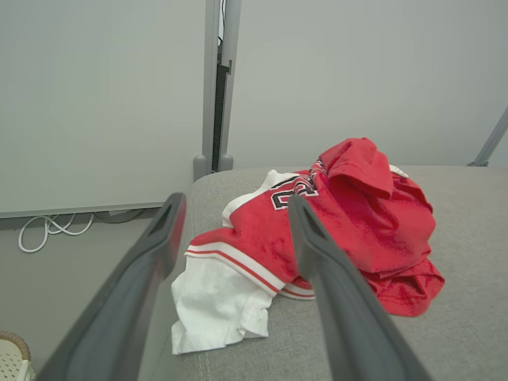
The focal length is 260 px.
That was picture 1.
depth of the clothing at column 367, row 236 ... 25.6 centimeters
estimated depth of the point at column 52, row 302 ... 55.7 centimeters
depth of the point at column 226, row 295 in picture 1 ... 23.6 centimeters
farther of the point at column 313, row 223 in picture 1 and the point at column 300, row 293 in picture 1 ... the point at column 300, row 293 in picture 1
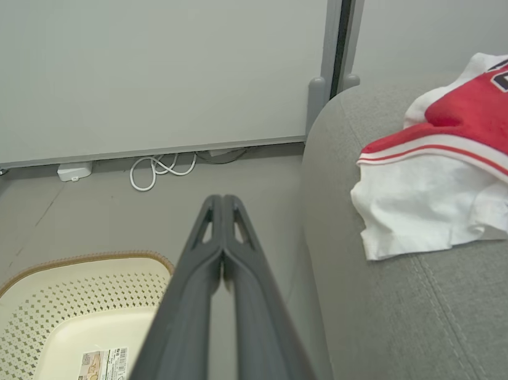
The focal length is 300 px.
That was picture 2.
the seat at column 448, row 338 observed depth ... 19.5 centimeters
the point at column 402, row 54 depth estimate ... 69.7 centimeters
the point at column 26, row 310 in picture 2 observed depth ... 45.3 centimeters
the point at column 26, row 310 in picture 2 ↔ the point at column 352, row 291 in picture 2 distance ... 50.3 centimeters
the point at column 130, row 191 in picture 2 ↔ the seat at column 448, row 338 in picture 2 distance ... 76.8 centimeters
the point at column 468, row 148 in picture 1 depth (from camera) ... 100.0 centimeters
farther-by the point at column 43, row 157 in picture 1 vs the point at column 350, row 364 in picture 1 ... 55.0 centimeters
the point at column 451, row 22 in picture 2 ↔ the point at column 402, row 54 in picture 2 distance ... 10.5 centimeters
